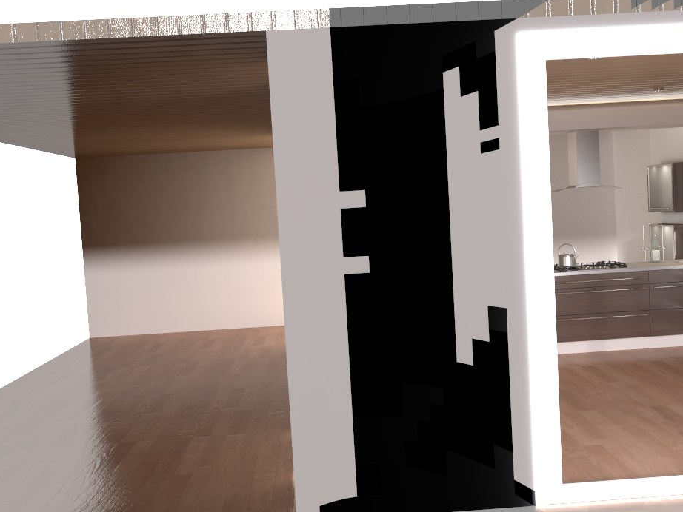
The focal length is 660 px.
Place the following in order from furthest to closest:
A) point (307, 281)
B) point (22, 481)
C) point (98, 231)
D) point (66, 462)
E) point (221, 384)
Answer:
point (98, 231)
point (221, 384)
point (66, 462)
point (22, 481)
point (307, 281)

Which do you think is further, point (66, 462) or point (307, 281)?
point (66, 462)

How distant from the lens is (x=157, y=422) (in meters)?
5.63

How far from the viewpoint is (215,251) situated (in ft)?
32.5

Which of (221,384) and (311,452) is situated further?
(221,384)

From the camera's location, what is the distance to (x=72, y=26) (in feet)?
11.3

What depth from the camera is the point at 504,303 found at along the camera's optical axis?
11.9 ft

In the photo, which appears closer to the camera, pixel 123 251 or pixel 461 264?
pixel 461 264

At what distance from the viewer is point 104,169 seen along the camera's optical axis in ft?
32.0

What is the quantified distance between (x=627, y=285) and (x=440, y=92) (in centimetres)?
455

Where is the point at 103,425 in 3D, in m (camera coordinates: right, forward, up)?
(-2.03, 5.62, -1.45)

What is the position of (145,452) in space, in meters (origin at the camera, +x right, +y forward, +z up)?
(-1.46, 4.92, -1.47)

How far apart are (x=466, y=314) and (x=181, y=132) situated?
493 cm

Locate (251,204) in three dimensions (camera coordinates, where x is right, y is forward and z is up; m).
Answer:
(-1.36, 9.88, 0.78)

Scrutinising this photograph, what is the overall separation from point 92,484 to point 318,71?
3.06 meters

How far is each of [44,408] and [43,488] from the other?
6.87 ft

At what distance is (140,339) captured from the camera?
31.4 ft

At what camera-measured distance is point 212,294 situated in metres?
9.96

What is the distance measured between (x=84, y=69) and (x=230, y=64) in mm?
910

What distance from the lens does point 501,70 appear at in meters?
3.54

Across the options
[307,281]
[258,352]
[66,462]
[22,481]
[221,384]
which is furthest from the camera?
[258,352]

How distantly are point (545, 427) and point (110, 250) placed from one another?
25.5 ft

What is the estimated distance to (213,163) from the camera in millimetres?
9814
